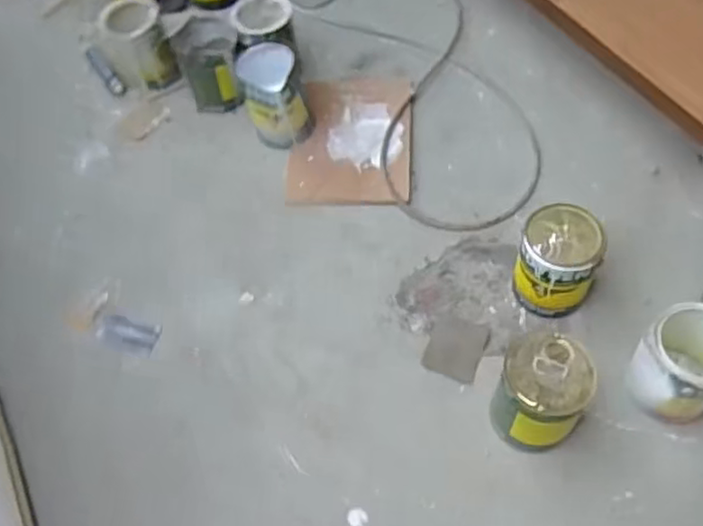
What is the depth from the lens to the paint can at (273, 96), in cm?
167.6
